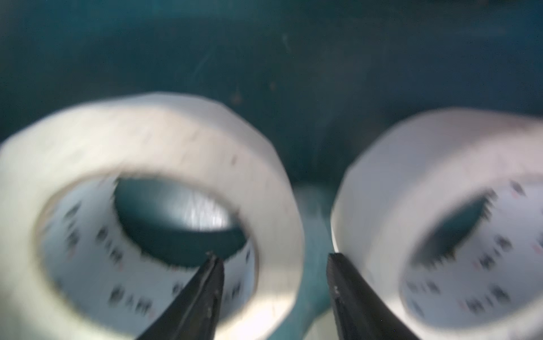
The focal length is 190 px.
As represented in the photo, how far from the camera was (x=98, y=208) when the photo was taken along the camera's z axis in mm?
93

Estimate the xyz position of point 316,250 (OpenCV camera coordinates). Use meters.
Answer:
(0.030, 0.051, 0.122)

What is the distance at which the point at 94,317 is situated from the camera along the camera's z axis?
0.081 metres

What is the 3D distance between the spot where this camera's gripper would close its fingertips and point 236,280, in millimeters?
18

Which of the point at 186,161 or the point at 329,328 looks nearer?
the point at 186,161

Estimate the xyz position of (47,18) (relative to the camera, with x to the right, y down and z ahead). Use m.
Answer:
(-0.091, -0.056, 0.077)

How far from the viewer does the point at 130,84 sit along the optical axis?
0.087 metres

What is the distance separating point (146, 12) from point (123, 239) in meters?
0.107

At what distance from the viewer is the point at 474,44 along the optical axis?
9.1 centimetres

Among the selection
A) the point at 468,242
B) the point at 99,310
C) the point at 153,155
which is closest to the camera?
the point at 153,155

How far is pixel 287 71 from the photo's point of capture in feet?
0.294

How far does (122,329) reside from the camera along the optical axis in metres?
0.084

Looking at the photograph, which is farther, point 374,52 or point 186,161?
point 374,52

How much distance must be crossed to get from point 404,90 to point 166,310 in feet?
0.435

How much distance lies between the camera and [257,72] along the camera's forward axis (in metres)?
0.089

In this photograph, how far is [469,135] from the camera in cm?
7.2

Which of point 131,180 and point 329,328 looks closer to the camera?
point 131,180

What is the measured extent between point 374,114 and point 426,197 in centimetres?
4.5

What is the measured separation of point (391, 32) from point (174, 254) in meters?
0.159

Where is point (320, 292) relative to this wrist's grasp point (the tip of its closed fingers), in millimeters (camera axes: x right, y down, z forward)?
(35, 34, 40)

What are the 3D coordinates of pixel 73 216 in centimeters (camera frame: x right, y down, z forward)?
(-8.4, 2.0, 8.1)

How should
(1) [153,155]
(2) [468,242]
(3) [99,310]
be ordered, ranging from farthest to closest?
(2) [468,242]
(3) [99,310]
(1) [153,155]

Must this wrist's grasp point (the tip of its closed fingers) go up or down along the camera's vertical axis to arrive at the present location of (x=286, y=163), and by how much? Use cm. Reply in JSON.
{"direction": "up", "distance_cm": 5.2}

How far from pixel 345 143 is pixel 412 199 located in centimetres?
4.0

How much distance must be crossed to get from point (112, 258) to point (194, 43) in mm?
108

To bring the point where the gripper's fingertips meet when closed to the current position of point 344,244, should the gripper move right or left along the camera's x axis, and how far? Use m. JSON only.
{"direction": "right", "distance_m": 0.036}

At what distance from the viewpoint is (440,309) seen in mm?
99
